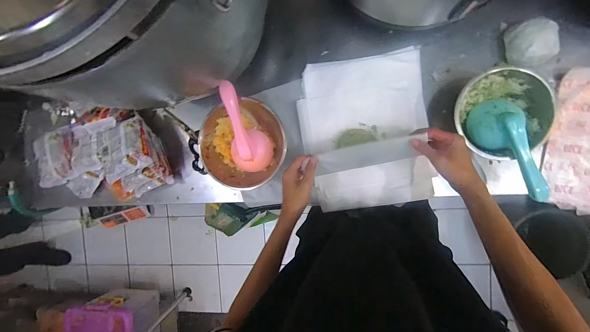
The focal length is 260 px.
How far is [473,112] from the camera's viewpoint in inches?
20.00

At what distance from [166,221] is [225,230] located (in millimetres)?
797

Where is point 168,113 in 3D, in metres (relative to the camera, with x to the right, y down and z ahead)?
(-0.319, -0.131, 0.648)

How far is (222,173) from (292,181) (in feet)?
0.611

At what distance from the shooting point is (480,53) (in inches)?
21.47

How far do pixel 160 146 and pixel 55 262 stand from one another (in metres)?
1.782

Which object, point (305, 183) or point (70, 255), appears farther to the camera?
point (70, 255)

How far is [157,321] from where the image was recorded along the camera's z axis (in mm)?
1363

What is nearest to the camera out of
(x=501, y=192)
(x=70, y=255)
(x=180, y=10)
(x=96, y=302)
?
(x=180, y=10)

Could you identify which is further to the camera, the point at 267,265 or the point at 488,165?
the point at 488,165

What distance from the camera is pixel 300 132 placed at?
0.601 meters

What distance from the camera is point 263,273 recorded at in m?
0.460

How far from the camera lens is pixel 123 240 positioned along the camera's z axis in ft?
5.408

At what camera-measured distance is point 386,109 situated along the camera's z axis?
0.579 metres

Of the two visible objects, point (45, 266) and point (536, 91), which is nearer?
point (536, 91)

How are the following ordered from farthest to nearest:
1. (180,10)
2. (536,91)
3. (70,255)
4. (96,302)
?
(70,255) → (96,302) → (536,91) → (180,10)

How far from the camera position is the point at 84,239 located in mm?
1681

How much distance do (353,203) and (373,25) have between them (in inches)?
15.90

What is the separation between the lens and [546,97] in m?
0.473

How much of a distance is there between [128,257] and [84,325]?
0.418 m

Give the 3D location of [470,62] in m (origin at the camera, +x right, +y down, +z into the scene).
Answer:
(0.377, -0.221, 0.553)

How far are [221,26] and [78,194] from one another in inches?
21.82

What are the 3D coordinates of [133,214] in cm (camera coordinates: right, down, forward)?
(-96.9, 29.2, 155.0)
